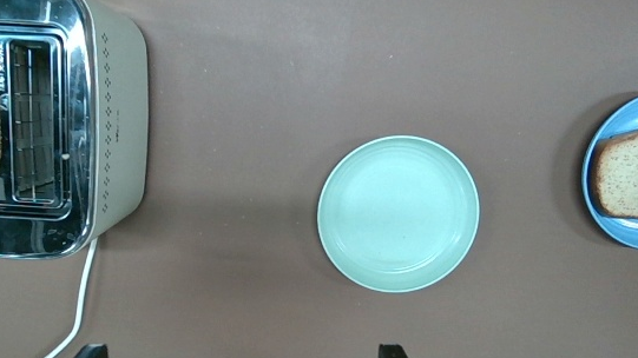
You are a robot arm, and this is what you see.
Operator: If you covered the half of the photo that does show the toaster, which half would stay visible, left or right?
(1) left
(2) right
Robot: 2
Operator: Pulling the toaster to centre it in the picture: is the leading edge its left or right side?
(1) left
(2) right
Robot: 2
